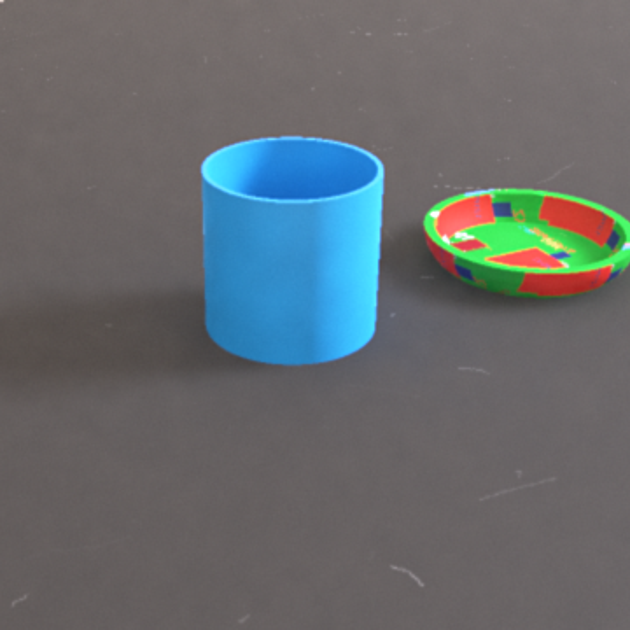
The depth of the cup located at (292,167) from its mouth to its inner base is 2.8 inches.
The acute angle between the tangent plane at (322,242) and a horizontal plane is 90 degrees.
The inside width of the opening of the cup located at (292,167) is 2.8 inches.
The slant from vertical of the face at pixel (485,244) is 90 degrees.
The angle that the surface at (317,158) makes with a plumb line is 0 degrees.
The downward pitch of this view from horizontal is 28 degrees.
